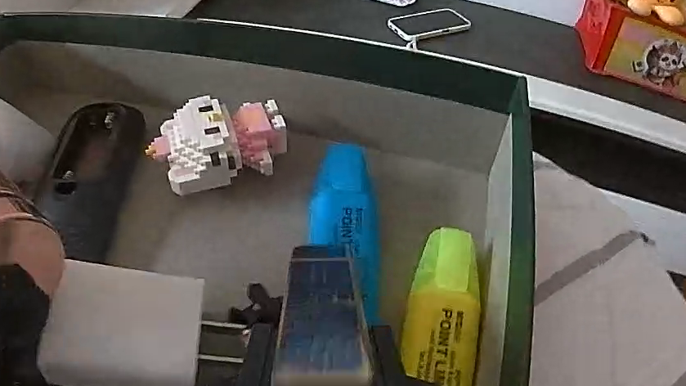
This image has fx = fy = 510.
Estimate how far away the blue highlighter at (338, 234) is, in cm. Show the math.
Physical span ≈ 2.6 cm
Endpoints: (307, 234), (379, 234)
Span in pixels = 379 - 307 = 72 px
Distance from the camera = focal length · physical span / span in pixels = 510 · 2.6 / 72 = 18.4 cm
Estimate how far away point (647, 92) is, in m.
0.815
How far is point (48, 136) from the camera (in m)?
0.213
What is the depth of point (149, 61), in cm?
22.1
